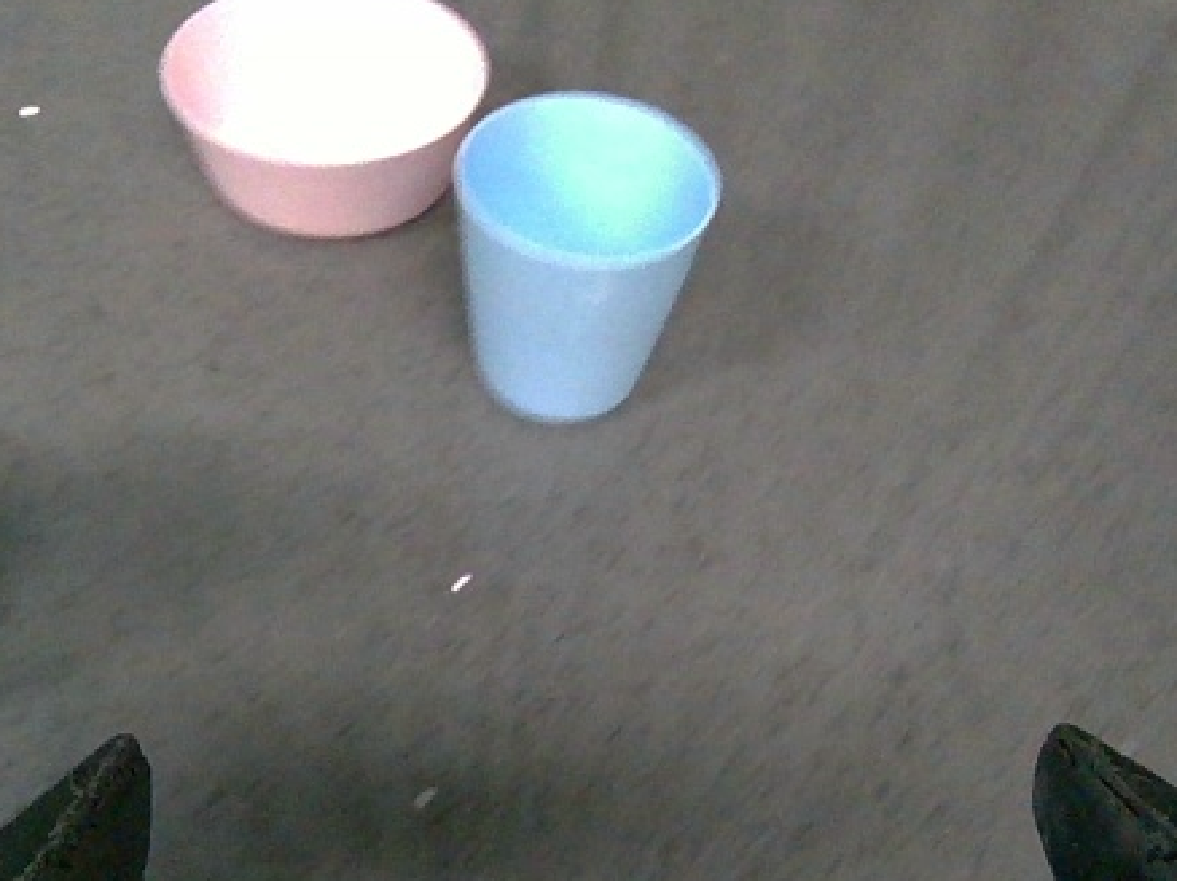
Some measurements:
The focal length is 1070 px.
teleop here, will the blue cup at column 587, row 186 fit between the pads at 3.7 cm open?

no

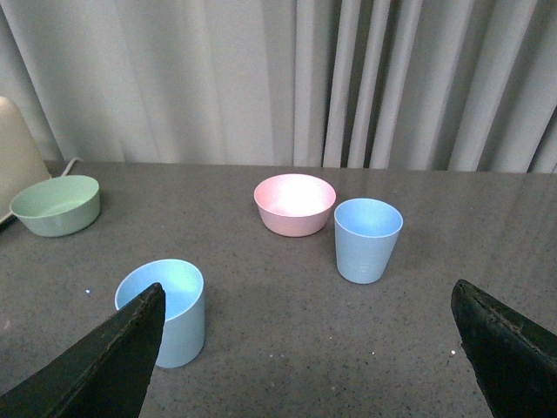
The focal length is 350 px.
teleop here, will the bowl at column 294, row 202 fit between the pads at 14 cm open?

yes

